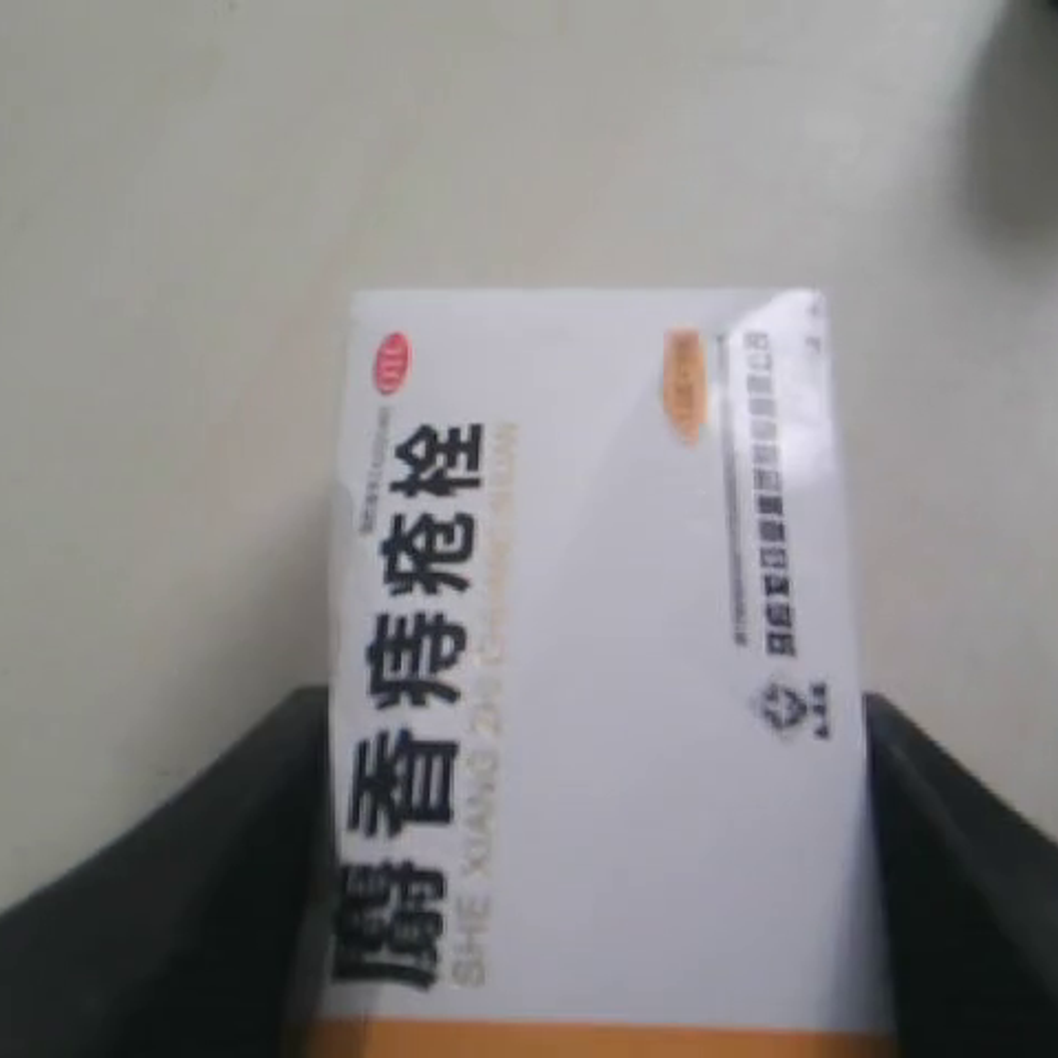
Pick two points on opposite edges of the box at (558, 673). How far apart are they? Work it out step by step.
True size ≈ 4.8 cm
Opposite edges: (331, 673), (858, 673)
Size in the image = 858 - 331 = 527 px
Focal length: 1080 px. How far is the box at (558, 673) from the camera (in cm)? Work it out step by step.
Depth = focal length · true size / size in the image = 1080 · 4.8 / 527 = 9.8 cm
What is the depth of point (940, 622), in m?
0.142
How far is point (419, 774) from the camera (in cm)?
9.5
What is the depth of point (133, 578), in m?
0.159
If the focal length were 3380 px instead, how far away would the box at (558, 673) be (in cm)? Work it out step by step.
Depth = focal length · true size / size in the image = 3380 · 4.8 / 527 = 30.8 cm
